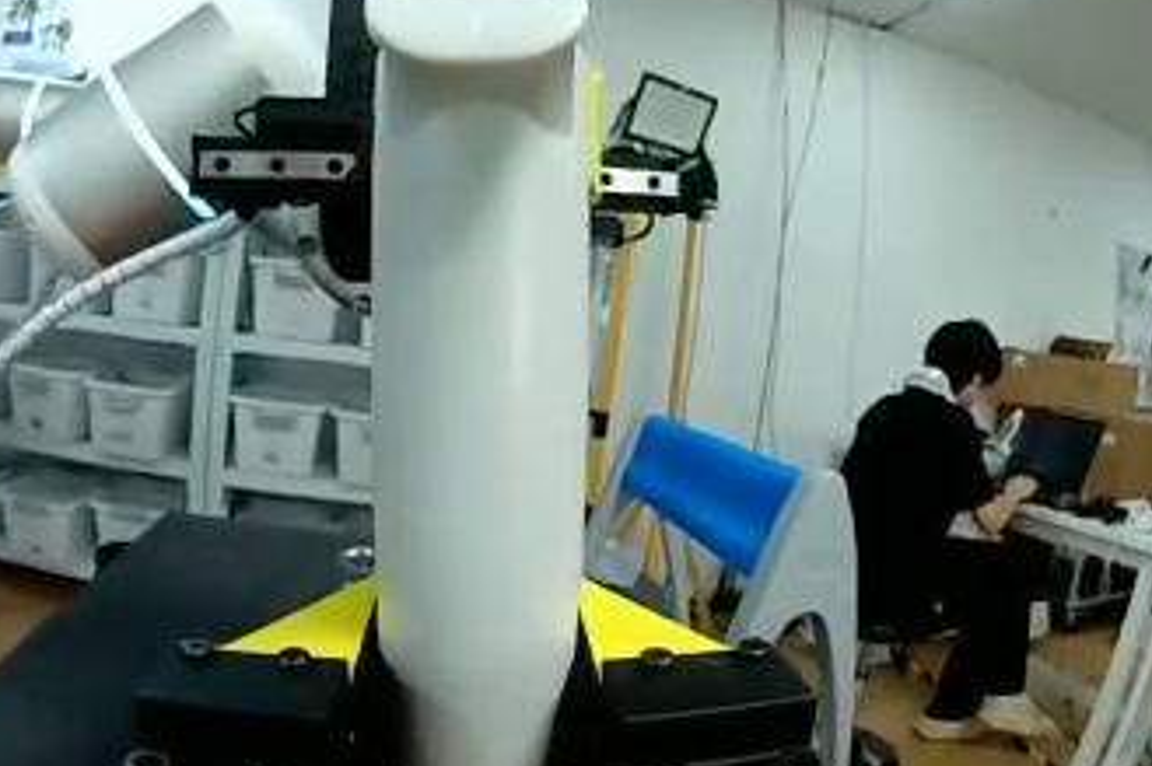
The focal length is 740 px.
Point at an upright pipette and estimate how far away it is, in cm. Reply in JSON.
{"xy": [474, 407], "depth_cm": 7.2}
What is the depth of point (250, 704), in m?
0.062
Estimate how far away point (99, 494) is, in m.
2.219
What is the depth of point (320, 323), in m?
2.181
